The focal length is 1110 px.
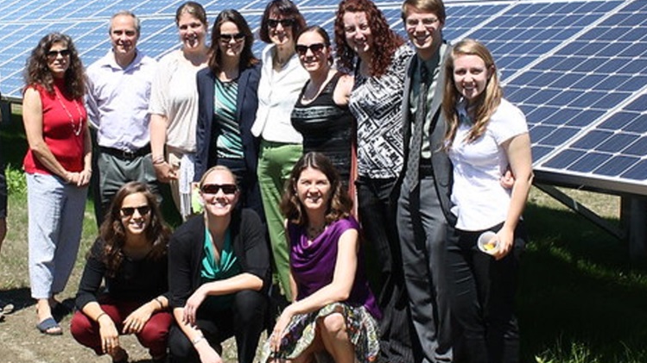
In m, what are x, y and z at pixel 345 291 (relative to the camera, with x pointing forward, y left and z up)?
(5.36, -0.10, -0.53)

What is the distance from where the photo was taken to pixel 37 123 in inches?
255

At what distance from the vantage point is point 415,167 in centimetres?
549

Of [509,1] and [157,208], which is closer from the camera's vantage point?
[157,208]

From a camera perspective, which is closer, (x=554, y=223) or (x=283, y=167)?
(x=283, y=167)

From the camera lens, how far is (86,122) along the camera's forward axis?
21.9 feet

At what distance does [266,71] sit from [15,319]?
239cm

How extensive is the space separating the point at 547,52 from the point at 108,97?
2.77m

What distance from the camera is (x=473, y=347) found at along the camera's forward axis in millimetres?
5319

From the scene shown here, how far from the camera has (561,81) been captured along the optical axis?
667cm

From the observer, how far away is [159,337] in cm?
567

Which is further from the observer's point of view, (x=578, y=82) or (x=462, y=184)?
(x=578, y=82)

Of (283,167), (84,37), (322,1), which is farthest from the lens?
(84,37)

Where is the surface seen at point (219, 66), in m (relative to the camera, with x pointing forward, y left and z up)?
(6.30, 0.59, 0.65)

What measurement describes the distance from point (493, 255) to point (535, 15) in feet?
11.3

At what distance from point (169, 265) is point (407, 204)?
4.04 feet

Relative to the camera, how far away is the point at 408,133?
555 cm

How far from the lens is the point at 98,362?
6.19m

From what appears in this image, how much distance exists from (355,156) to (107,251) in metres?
1.38

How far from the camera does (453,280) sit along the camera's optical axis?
5254 mm

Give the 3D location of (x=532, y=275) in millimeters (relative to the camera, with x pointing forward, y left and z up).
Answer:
(8368, -1553, -701)

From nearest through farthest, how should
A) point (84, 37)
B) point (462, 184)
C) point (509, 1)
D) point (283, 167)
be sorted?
point (462, 184)
point (283, 167)
point (509, 1)
point (84, 37)

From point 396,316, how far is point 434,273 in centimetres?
60
